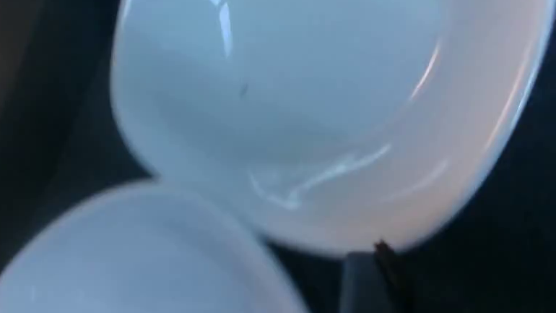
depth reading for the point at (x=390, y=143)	204 millimeters
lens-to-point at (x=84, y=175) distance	258 millimeters
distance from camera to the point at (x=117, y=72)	229 millimeters
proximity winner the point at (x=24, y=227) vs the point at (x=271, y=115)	the point at (x=271, y=115)
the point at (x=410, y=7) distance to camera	200 millimeters
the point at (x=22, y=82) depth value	239 millimeters
